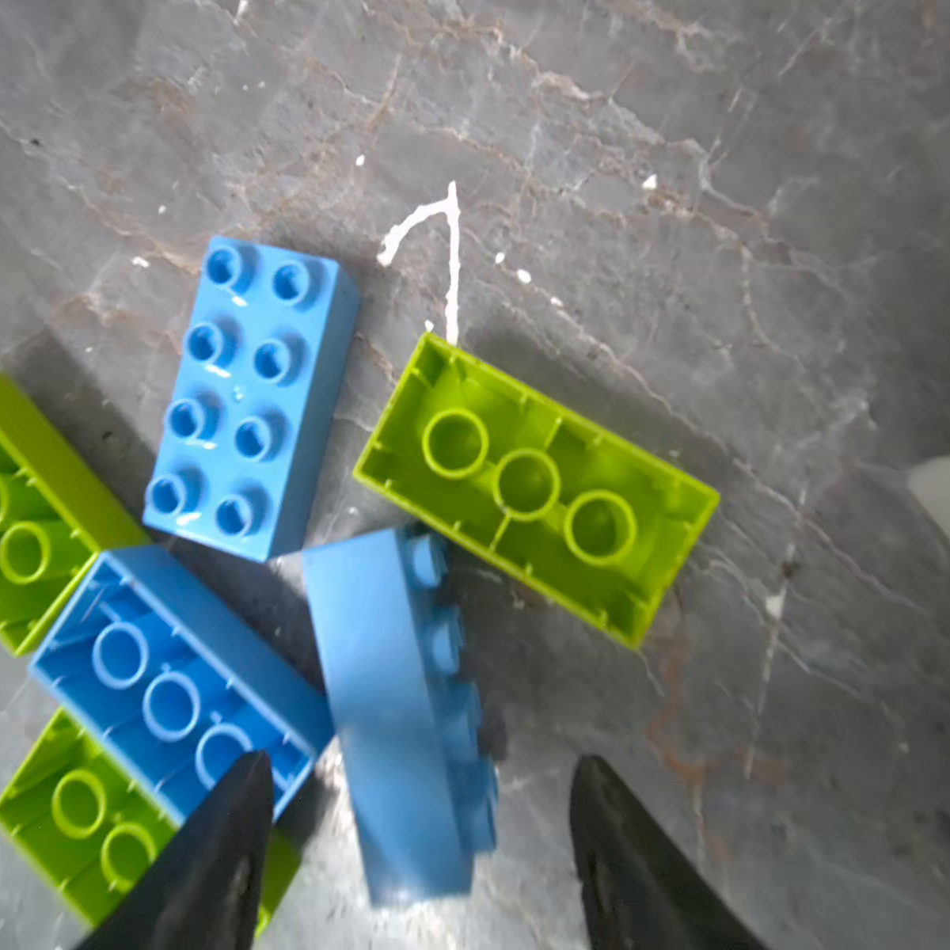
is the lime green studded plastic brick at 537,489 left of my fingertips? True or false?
false
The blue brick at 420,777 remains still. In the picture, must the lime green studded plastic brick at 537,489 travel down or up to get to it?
down
